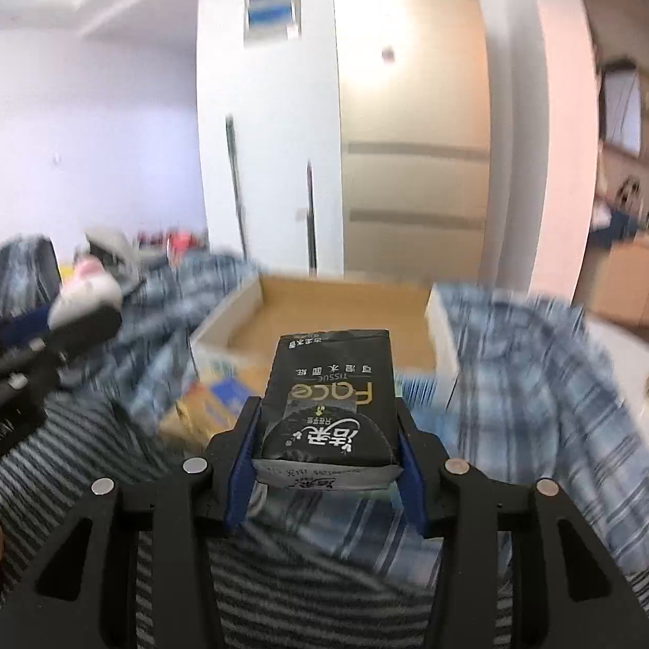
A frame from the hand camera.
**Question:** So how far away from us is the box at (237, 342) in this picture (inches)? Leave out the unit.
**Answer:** 14.1

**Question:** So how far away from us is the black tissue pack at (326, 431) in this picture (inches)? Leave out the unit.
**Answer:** 3.7

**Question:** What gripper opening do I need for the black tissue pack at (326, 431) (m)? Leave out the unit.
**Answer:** 0.045

